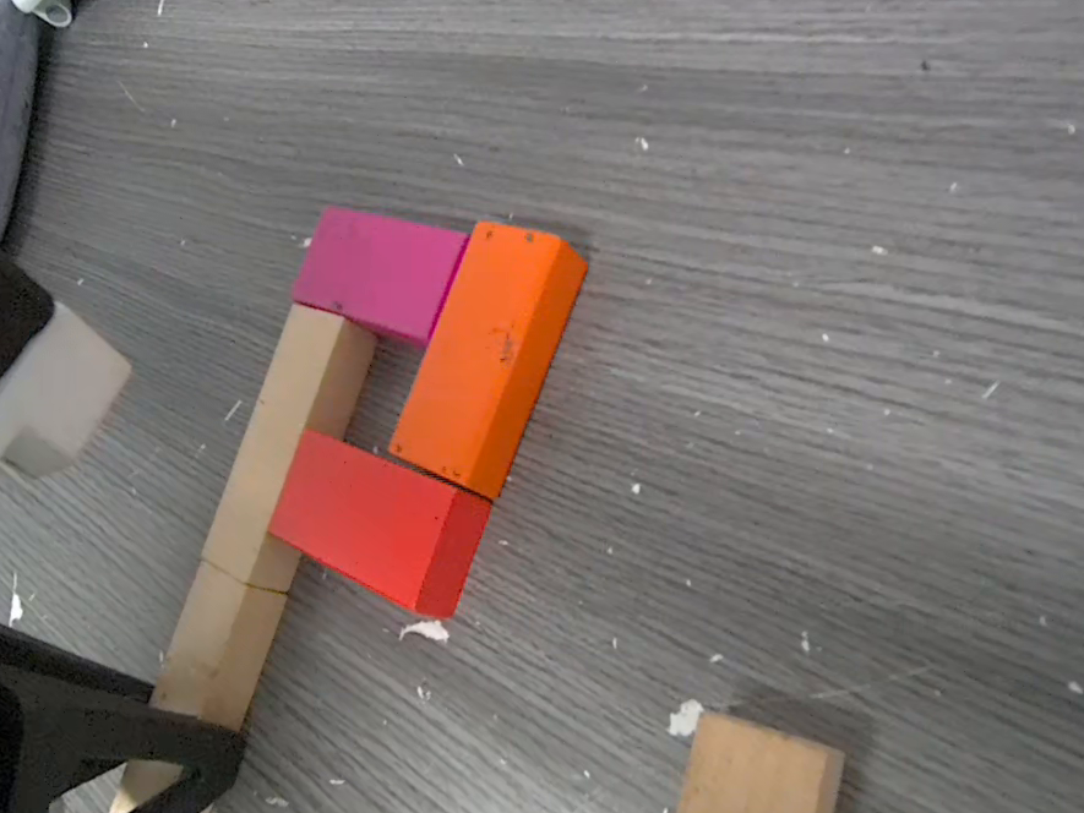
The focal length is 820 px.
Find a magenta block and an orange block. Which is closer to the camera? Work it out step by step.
Magenta block: pixel (377, 269), depth ≈ 22.6 cm
Orange block: pixel (508, 300), depth ≈ 19.8 cm
Comparison: 19.8 < 22.6
Closer to the camera: orange block
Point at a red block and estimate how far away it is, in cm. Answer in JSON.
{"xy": [377, 519], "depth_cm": 20.6}
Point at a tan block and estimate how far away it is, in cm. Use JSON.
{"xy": [762, 779], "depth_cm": 14.3}
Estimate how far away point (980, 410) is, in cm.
15.2
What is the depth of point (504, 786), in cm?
18.8
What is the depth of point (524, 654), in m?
0.193
